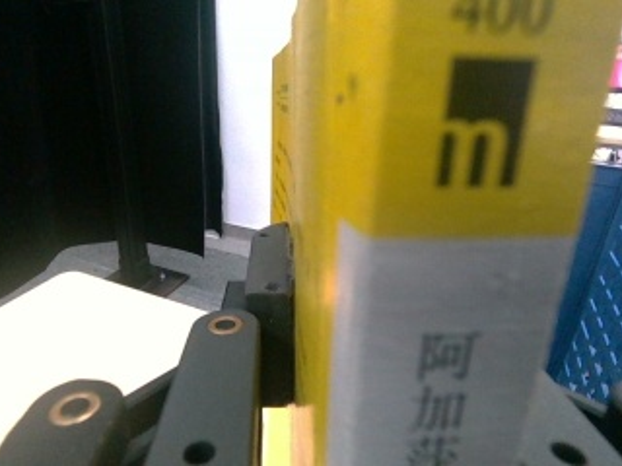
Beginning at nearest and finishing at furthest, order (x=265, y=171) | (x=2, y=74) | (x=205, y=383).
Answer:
(x=205, y=383)
(x=2, y=74)
(x=265, y=171)

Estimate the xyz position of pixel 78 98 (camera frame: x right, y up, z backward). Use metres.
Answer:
(-0.803, 0.467, -1.407)

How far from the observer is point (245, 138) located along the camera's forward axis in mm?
1901

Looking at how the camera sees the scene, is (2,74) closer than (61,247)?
Yes

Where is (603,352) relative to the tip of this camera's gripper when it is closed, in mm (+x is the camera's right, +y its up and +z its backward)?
(172, -65, -148)

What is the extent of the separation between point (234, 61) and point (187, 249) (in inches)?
32.75

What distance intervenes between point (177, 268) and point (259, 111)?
78.7 centimetres

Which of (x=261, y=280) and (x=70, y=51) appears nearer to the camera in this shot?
(x=261, y=280)

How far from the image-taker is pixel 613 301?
26.3 centimetres

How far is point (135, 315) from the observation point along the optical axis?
545 millimetres

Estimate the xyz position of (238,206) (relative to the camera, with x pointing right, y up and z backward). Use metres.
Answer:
(-0.360, 0.128, -2.054)

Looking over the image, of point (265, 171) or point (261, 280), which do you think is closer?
point (261, 280)

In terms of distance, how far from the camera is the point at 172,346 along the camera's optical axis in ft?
1.628

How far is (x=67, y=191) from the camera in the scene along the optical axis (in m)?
1.471

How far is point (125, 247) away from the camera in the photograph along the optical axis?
162.5 centimetres

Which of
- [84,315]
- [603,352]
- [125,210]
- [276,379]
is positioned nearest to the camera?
[276,379]

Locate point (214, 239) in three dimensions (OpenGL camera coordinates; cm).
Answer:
(-49.2, -3.5, -212.6)

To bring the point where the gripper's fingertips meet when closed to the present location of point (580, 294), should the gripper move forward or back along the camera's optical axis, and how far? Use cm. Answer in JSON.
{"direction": "forward", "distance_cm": 20.3}

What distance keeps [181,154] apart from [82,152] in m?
0.376

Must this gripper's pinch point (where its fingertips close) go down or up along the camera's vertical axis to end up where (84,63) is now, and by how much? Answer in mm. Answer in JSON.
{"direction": "up", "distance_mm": 578}

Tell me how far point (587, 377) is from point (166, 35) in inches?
55.93

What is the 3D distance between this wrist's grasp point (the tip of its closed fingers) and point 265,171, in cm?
185.0

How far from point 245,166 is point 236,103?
11.05 inches

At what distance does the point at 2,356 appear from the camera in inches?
18.24

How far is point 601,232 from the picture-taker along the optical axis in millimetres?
298

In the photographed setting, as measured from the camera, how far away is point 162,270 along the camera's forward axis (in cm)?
182.0

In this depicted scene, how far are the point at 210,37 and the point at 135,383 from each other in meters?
1.599
